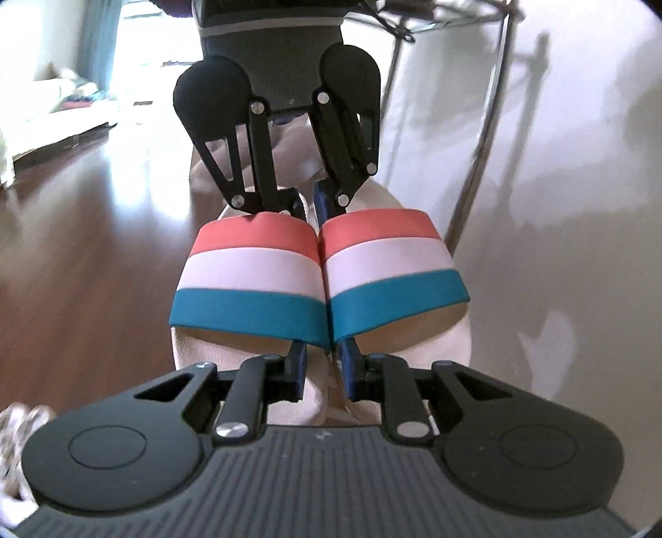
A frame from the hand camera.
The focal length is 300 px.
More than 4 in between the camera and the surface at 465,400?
No.

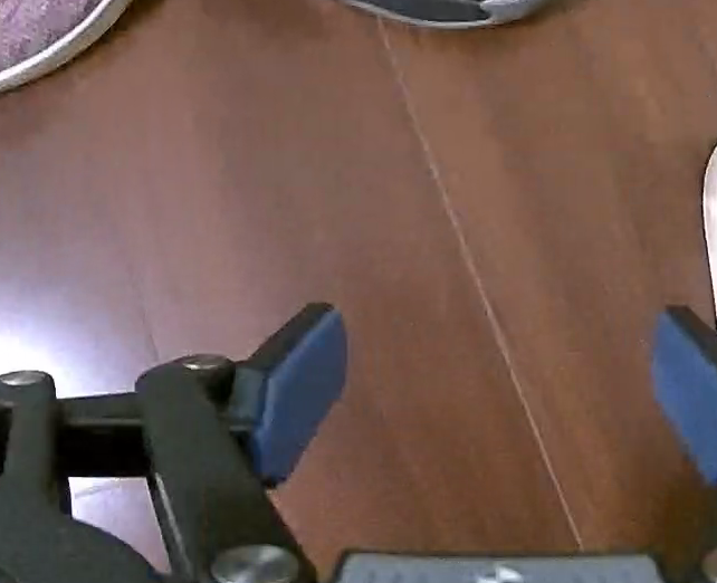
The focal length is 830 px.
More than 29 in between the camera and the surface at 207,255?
No.

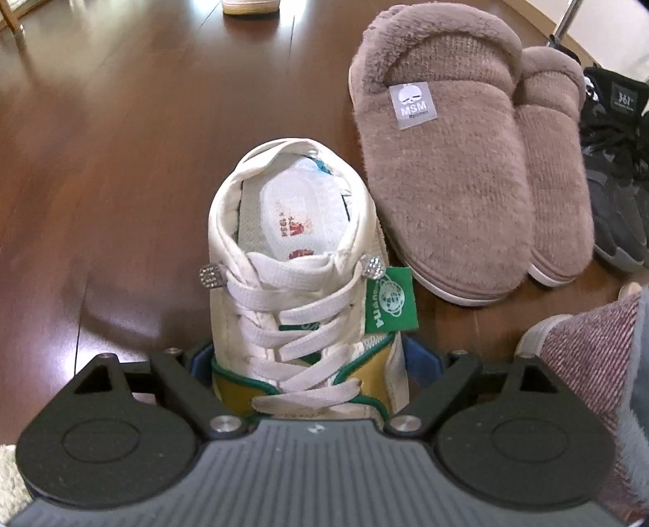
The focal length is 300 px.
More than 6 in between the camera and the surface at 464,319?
Yes.

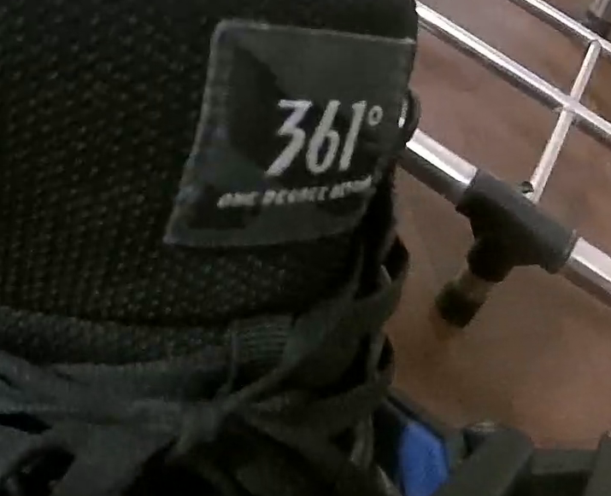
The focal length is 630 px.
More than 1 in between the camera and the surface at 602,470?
Yes.

